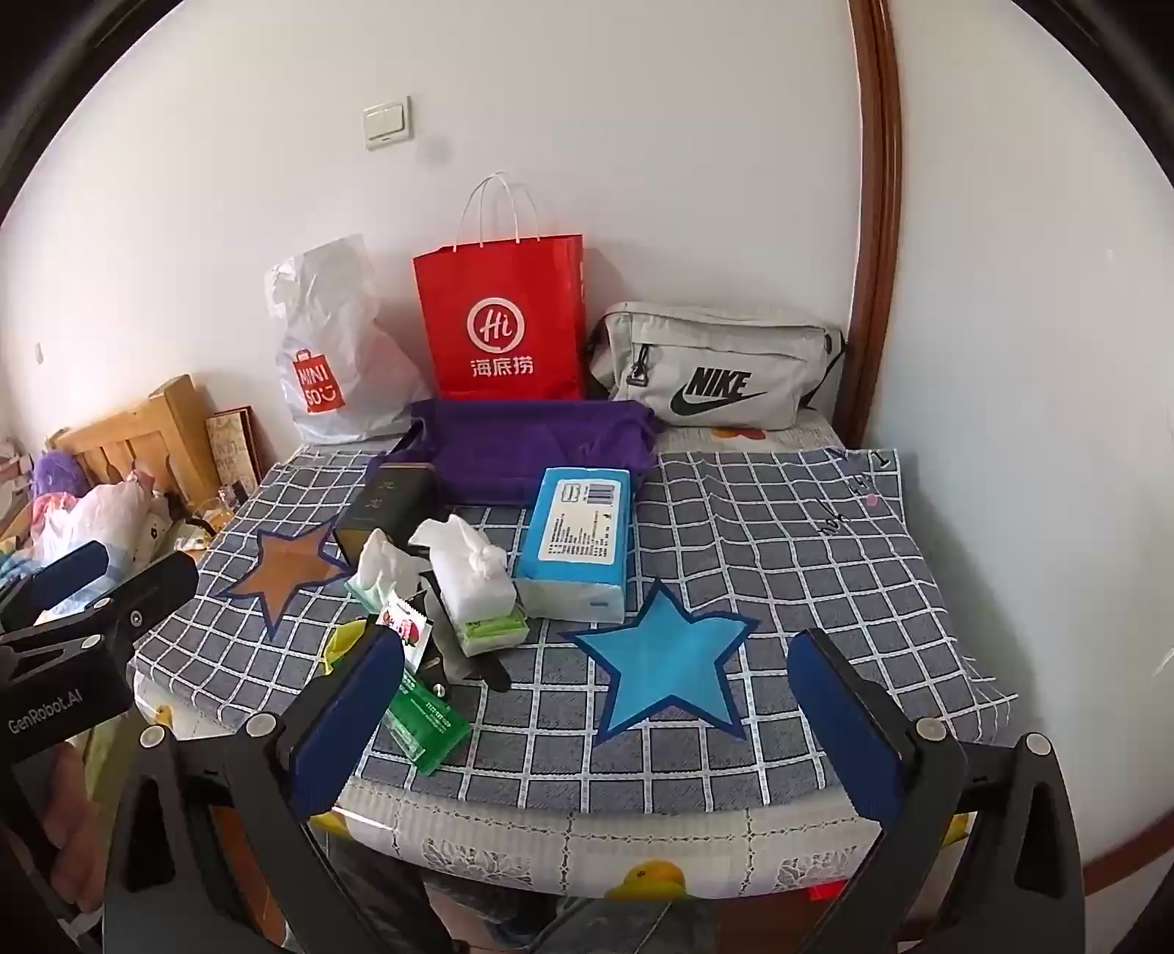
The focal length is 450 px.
### In the actual world, the green packet at x=425, y=726 is how far from the tissue pack at x=572, y=561 (centimetres)? Reply in plain English.
Best guess: 18.1 cm.

### Looking at the tissue pack at x=572, y=561, how wide is it (centimetres)? Reply in plain English.
Roughly 9.2 cm.

### Camera-wise, the red bag at x=503, y=306 or the green packet at x=425, y=726, which is closer? Reply in plain English.
Pretty sure it's the green packet.

### How far away from the viewer does the tissue pack at x=572, y=561 sit (centimetres)? Reply in plain English.
It's about 37.4 cm away.

